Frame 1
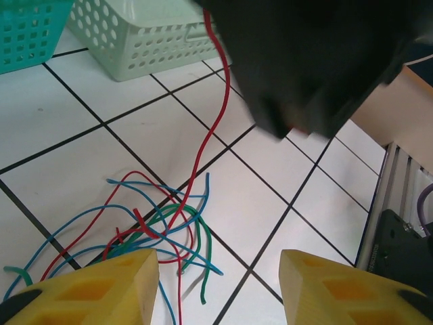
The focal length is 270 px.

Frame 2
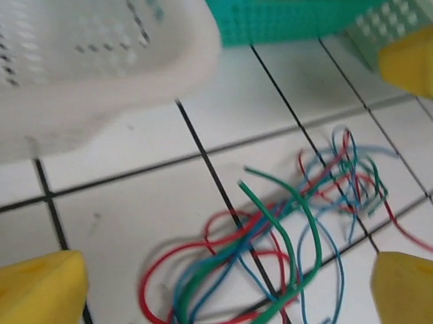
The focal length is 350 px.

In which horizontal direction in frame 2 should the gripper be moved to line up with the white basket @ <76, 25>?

left

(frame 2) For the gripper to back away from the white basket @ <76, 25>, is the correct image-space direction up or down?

down

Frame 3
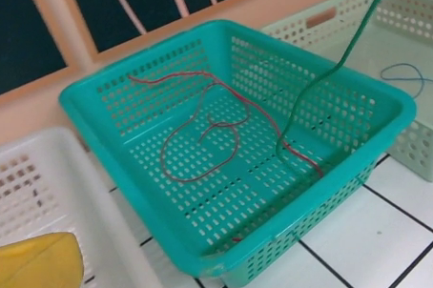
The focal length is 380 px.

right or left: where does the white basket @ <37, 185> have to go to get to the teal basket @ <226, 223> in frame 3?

right

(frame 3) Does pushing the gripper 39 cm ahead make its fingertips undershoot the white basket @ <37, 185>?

no

